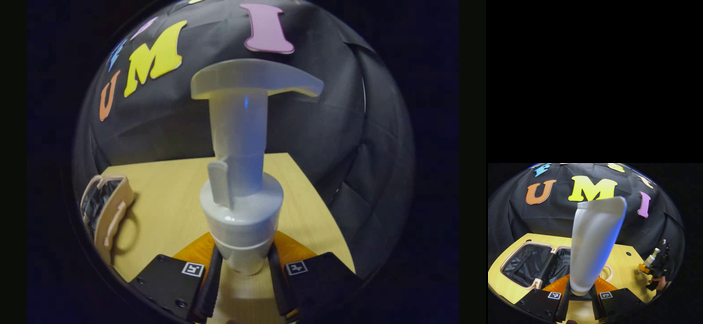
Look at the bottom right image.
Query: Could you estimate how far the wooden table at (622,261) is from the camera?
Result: 44.8cm or so.
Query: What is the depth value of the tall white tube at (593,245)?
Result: About 5.7cm.
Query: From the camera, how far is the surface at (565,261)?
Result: About 32.9cm.
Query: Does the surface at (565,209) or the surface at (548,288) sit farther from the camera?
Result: The surface at (565,209) is further away.
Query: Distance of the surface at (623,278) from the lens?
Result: 32.6cm, roughly.
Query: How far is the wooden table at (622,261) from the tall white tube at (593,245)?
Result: I get 45.5cm.
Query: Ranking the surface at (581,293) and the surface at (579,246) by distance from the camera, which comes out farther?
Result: Probably the surface at (581,293).
